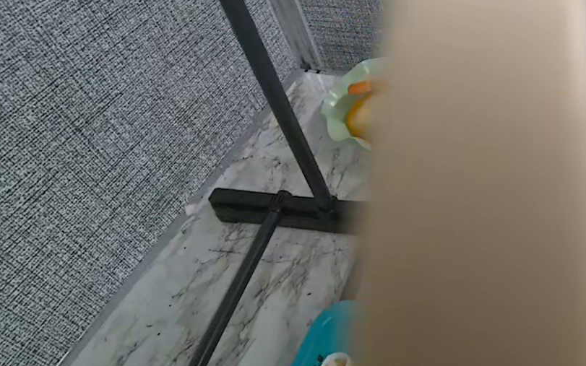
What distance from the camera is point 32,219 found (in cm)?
71.4

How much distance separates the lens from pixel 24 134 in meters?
0.693

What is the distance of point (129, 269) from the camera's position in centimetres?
80.7

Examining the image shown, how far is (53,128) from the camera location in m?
0.714

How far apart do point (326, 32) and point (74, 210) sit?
489mm

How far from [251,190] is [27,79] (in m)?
0.278

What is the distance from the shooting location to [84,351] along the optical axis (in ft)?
2.389

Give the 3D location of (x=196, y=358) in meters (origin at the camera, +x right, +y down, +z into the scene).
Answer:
(-0.099, 0.188, 0.643)

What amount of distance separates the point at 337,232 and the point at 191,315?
20.2 centimetres

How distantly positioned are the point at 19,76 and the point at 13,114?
4.1 centimetres

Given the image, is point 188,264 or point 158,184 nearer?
point 188,264

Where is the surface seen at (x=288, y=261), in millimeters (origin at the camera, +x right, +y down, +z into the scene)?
(2, 99, 698)

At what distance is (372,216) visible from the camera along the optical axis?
0.067 metres

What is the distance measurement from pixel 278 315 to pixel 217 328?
0.069 metres

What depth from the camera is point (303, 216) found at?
715mm

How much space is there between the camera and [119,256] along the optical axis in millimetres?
803

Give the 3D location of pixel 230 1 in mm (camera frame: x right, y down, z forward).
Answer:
(-54, -163, 497)

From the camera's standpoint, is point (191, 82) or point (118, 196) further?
point (191, 82)

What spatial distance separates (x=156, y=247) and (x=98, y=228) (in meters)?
0.074

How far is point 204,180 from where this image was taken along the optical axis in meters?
0.871
